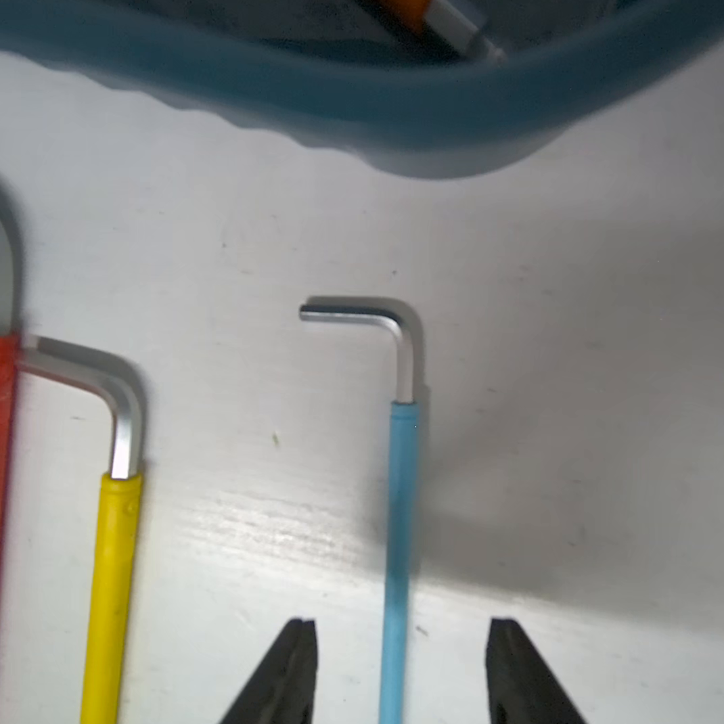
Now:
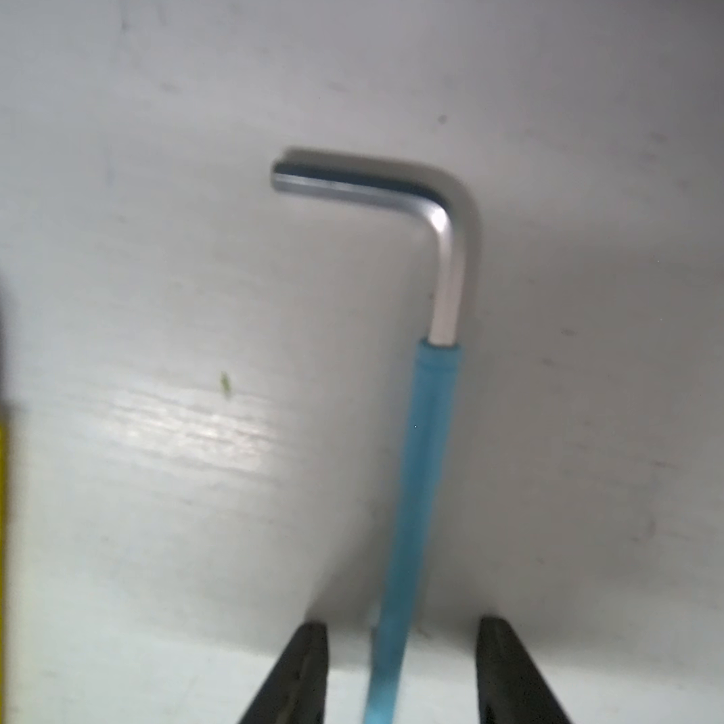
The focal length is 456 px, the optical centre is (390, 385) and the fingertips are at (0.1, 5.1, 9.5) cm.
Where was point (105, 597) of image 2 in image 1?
[195, 595]
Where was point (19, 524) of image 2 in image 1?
[145, 545]
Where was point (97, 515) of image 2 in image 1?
[194, 533]
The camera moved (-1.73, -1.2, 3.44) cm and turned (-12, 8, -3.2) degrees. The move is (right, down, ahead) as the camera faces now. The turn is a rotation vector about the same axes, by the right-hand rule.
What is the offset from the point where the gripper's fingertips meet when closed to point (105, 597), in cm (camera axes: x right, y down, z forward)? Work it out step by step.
Match in image 1: (195, 595)
Lens distortion: small
Corrected for the turn = (195, 595) rotated by (12, -8, 3.2) degrees = (122, 486)
Parallax in y = 486 − 597 = -111 px
Pixels from centre = 486 − 385 = 101 px
Depth = (focal length × move down − pixels from centre × move ahead) / parallax = (456 × (-1.2) − 101 × 3.44) / (-111) = (-547.2 − 347.44) / (-111) = -894.64 / (-111) = 8.1 cm
Right of the camera ≈ -5.0 cm
Down from the camera ≈ 3.5 cm
From the fingertips = (right, down, depth) − fingertips = (-5.0, 3.5, 8.1) − (0.1, 5.1, 9.5) = (-5.1, -1.6, -1.4) cm
If I closed now, would that point be between the fingertips? no
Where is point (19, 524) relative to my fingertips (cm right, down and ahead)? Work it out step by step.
Match in image 1: (145, 545)
Lens distortion: small
Corrected for the turn = (145, 545) rotated by (12, -8, 3.2) degrees = (64, 437)
Parallax in y = 437 − 524 = -87 px
Pixels from centre = 437 − 385 = 52 px
Depth = (focal length × move down − pixels from centre × move ahead) / parallax = (456 × (-1.2) − 52 × 3.44) / (-87) = (-547.2 − 178.88) / (-87) = -726.08 / (-87) = 8.3 cm
Right of the camera = (x − centre x) × depth / focal length = (19 − 390) × 8.3 / 456 = -6.8 cm
Down from the camera = (y − centre y) × depth / focal length = (524 − 385) × 8.3 / 456 = 2.5 cm
From the fingertips = (right, down, depth) − fingertips = (-6.8, 2.5, 8.3) − (0.1, 5.1, 9.5) = (-6.9, -2.6, -1.2) cm
If I closed now, would that point be between the fingertips? no
